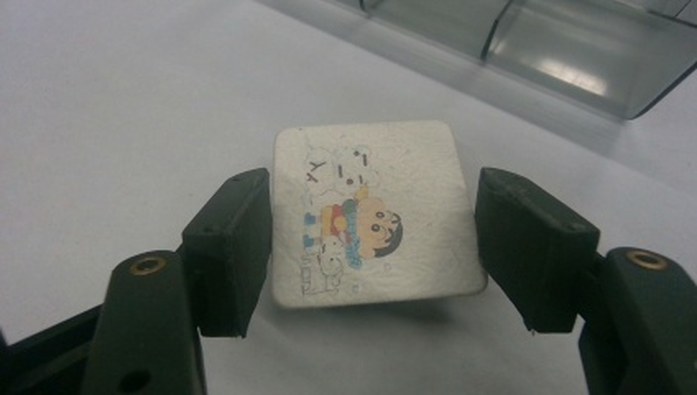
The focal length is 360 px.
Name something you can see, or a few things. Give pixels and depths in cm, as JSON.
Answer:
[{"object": "small white square card", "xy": [373, 216], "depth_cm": 9.1}]

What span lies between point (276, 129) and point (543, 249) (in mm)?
102

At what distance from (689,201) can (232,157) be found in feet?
0.540

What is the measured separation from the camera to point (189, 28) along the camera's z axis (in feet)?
0.545

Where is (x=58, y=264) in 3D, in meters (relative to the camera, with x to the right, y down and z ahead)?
(-0.092, 0.021, 0.112)

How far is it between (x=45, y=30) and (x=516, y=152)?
214 mm

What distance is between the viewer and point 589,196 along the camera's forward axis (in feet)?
0.414

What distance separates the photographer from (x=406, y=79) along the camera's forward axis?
152 millimetres

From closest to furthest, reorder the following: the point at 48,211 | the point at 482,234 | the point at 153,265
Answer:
the point at 153,265, the point at 482,234, the point at 48,211

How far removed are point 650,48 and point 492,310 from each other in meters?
0.144

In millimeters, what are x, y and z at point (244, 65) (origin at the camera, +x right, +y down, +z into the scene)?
(-45, -57, 155)

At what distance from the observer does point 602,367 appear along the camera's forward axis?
62mm

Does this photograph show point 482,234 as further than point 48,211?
No

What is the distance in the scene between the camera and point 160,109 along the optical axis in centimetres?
14.3

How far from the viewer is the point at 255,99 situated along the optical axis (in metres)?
0.146

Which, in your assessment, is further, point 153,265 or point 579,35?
point 579,35

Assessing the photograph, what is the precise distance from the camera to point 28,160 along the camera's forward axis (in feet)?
0.427

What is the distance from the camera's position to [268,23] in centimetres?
16.8
